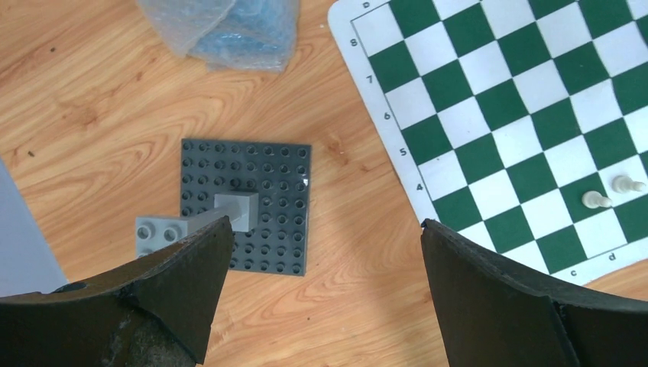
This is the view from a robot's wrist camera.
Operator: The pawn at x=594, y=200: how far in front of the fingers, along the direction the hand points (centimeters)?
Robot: ~9.8 centimeters.
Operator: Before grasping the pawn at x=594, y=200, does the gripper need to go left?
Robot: No.
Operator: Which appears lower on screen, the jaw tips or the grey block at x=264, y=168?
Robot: The jaw tips.
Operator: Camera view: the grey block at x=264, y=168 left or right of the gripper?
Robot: Left.
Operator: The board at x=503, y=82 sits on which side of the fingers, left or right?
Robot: Right.
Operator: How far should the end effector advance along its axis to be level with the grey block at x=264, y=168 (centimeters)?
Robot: ~12.9 centimeters.
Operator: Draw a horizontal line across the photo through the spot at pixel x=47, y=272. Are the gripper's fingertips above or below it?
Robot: Above.
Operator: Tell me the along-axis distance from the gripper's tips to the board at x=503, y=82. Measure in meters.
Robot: ~0.182 meters.
